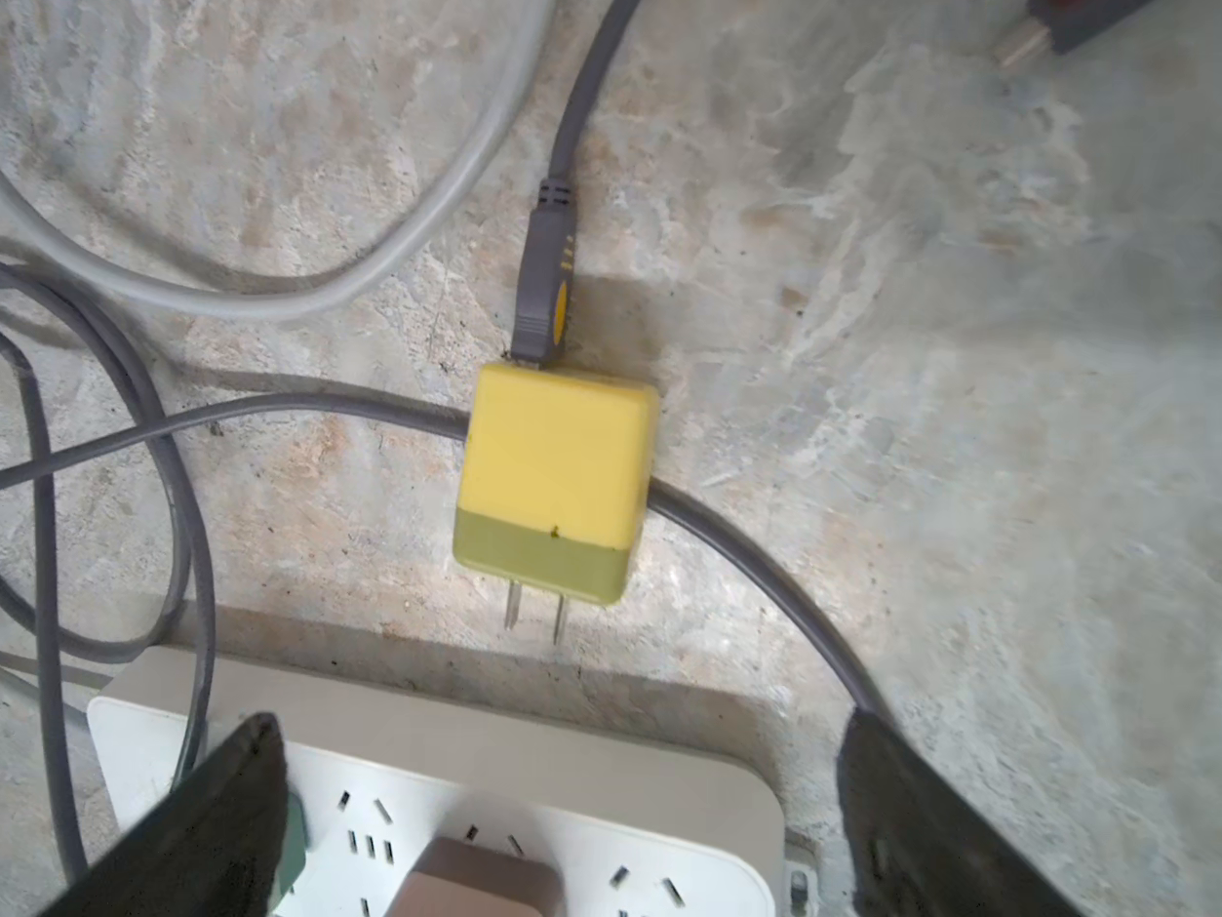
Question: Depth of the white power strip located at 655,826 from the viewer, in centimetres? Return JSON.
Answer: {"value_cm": 16.7}

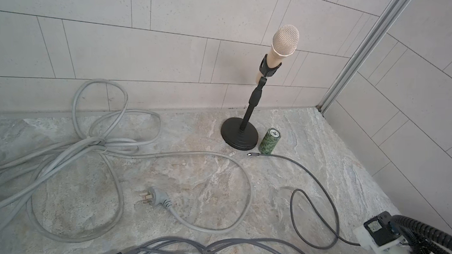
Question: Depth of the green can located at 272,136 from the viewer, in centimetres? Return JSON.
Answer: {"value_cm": 57.2}

